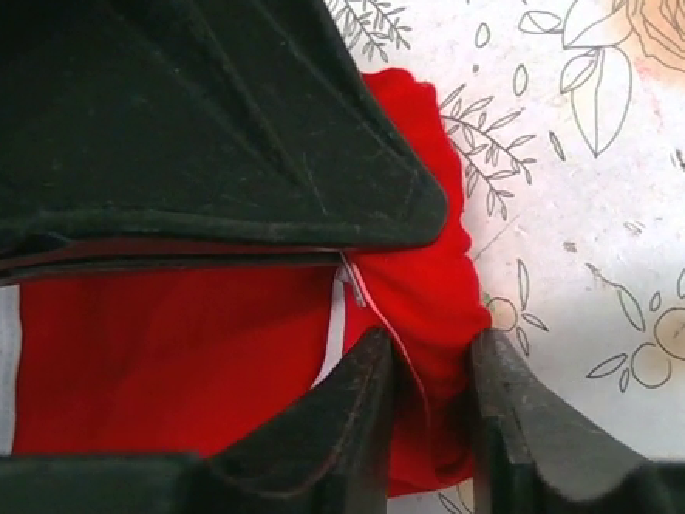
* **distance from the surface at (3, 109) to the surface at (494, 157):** 0.11m.
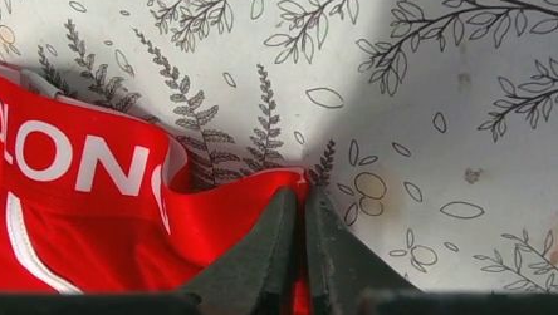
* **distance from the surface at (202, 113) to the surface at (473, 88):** 0.08m.
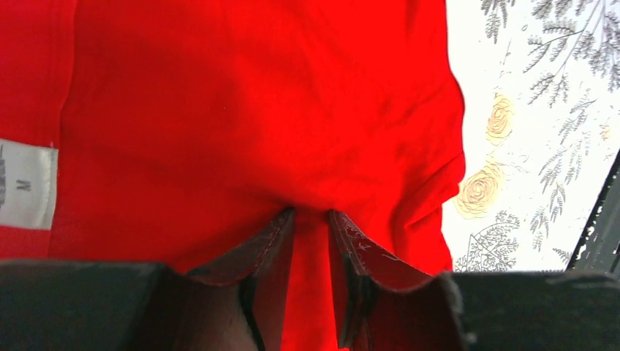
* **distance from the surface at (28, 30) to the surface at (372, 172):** 0.14m.
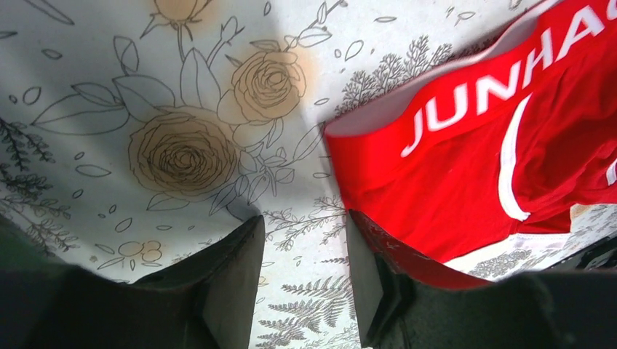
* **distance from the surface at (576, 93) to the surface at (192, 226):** 0.22m.
